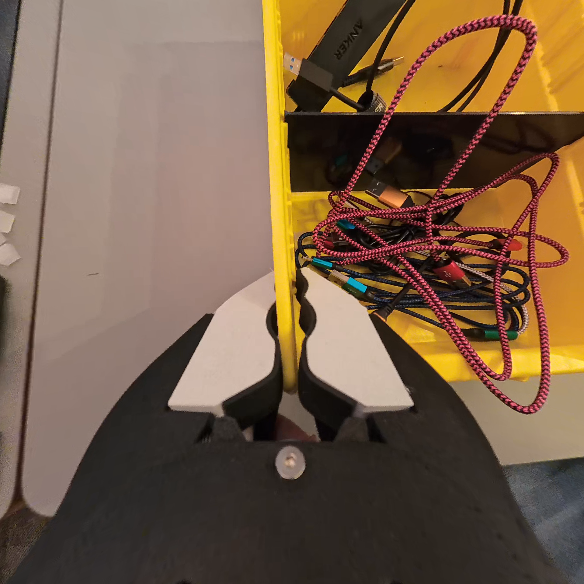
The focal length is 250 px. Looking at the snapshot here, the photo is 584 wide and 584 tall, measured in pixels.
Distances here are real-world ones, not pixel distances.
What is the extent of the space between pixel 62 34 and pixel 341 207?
31.4 centimetres

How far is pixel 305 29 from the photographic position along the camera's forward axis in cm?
20.2

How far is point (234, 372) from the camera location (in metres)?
0.072

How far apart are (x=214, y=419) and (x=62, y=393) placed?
0.626 feet

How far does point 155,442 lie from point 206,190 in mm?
199

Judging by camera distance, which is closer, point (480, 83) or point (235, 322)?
point (235, 322)

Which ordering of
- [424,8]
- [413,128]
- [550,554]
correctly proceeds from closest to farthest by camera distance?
[413,128]
[550,554]
[424,8]

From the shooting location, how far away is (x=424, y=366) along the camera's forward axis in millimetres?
73

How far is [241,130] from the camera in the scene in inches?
8.64

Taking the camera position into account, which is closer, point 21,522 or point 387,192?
point 387,192

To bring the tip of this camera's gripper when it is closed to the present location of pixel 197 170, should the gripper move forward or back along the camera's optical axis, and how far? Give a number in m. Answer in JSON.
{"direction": "forward", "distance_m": 0.068}

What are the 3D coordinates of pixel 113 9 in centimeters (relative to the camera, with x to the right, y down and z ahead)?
(-17.1, -27.1, 23.5)

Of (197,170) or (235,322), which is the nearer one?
(235,322)

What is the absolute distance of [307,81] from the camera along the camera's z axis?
6.72 inches

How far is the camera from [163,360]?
0.075 metres

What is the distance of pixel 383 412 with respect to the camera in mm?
62

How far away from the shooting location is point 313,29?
202 mm

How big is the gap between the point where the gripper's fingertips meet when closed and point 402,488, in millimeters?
110

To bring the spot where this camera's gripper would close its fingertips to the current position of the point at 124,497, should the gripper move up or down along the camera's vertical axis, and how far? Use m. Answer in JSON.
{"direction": "down", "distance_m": 0.047}

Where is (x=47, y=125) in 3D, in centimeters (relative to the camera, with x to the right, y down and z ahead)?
(-22.2, -15.2, 22.3)

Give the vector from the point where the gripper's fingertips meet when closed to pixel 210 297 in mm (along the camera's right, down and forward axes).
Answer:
(-64, 15, 50)

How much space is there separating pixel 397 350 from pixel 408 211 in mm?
123

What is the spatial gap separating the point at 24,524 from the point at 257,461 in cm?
131.4

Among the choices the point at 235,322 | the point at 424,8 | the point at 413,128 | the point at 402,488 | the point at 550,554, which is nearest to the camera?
the point at 402,488

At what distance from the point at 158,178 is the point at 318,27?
18.1 centimetres

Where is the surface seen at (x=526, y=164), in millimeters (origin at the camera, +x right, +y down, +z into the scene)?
(174, -95, 182)

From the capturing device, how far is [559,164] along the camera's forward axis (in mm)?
170
